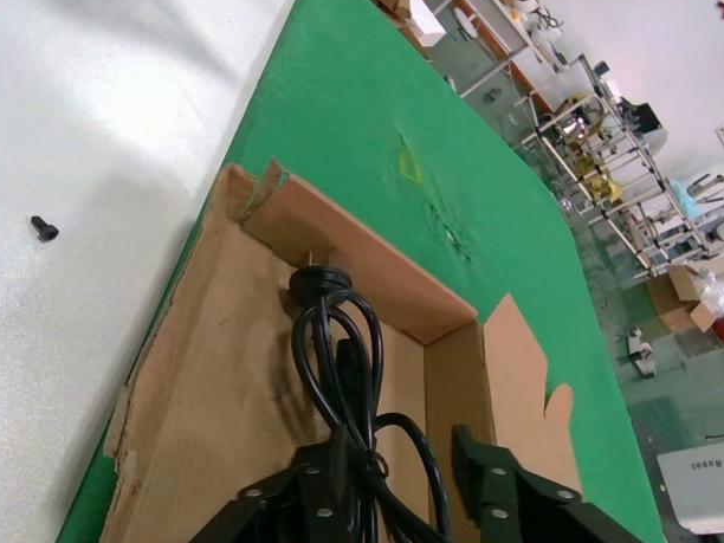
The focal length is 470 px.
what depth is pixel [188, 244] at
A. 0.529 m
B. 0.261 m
B
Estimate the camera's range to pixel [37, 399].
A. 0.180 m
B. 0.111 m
A
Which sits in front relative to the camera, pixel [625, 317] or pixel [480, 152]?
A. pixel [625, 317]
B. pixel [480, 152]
B
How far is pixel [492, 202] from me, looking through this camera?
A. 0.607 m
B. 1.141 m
A
